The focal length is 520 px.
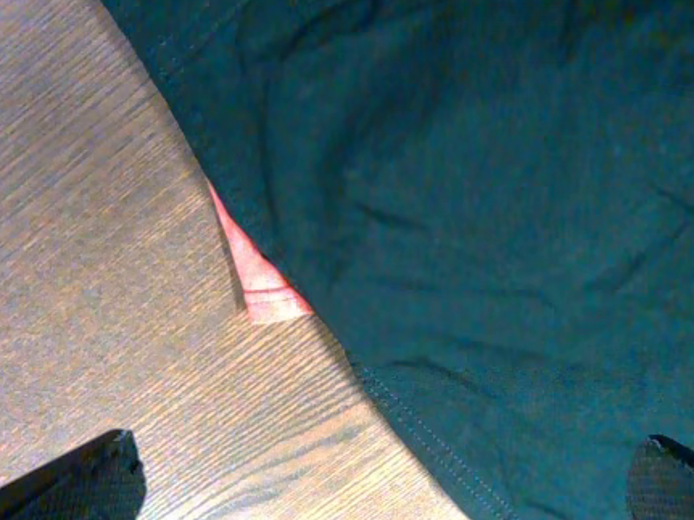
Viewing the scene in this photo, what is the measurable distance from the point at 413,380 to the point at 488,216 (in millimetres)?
85

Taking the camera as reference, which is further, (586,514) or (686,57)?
(586,514)

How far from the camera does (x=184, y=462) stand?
10.57 inches

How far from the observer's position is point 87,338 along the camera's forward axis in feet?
0.860

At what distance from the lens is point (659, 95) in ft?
0.720

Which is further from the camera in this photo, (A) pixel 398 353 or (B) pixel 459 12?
(A) pixel 398 353

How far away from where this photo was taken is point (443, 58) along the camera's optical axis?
0.222m

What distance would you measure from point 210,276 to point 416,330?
10.3 centimetres

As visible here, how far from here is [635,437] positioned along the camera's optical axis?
24.8 centimetres

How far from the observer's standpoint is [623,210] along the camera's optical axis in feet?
0.751

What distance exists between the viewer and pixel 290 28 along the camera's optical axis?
0.227m

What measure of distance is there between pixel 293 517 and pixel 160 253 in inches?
5.94

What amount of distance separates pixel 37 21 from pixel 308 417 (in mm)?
224

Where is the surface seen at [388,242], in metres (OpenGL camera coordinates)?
(0.019, 0.008, -0.234)

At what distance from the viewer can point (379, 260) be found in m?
0.236

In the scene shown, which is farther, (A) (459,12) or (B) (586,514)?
(B) (586,514)

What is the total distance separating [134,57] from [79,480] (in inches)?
8.63

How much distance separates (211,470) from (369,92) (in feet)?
0.658

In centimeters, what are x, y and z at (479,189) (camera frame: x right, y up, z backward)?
(5.9, 3.1, -22.9)

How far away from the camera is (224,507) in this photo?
271 mm

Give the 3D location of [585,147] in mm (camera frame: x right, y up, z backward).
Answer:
(106, 50, -224)
